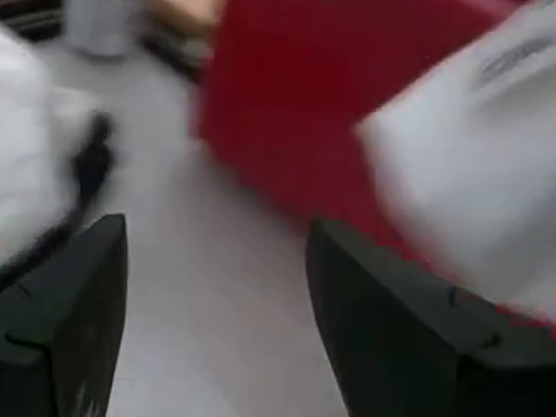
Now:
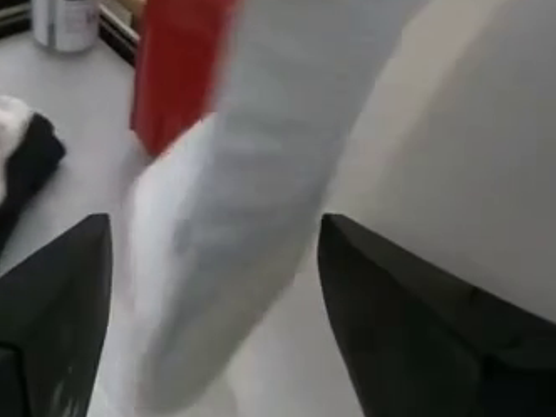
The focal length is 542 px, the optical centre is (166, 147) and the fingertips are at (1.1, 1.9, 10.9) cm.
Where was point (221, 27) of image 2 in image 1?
[341, 1]
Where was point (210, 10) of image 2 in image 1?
out of view
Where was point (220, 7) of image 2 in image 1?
out of view
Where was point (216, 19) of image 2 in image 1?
out of view
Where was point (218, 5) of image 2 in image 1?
out of view
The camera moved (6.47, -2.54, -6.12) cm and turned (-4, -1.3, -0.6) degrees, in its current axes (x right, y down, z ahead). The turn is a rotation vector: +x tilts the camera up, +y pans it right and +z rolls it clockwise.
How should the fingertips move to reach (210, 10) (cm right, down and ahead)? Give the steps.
Match in image 1: out of view, so can't triangulate
Depth by eye ≈ 35.2 cm
Right of the camera = (x − centre x) × depth / focal length = (210 − 166) × 35.2 / 542 = 2.9 cm
Down from the camera = (y − centre y) × depth / focal length = (10 − 147) × 35.2 / 542 = -8.9 cm
Offset = (right, down, depth) − fingertips = (2.9, -8.9, 35.2) − (1.1, 1.9, 10.9) = (1.8, -10.8, 24.3) cm
If I closed now, would that point be between the fingertips? no
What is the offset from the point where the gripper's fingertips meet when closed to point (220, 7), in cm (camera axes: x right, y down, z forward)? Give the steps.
Match in image 1: out of view, so can't triangulate
Depth by eye ≈ 33.8 cm
Right of the camera = (x − centre x) × depth / focal length = (220 − 166) × 33.8 / 542 = 3.4 cm
Down from the camera = (y − centre y) × depth / focal length = (7 − 147) × 33.8 / 542 = -8.7 cm
Offset = (right, down, depth) − fingertips = (3.4, -8.7, 33.8) − (1.1, 1.9, 10.9) = (2.3, -10.6, 22.9) cm
If I closed now, would that point be between the fingertips? no
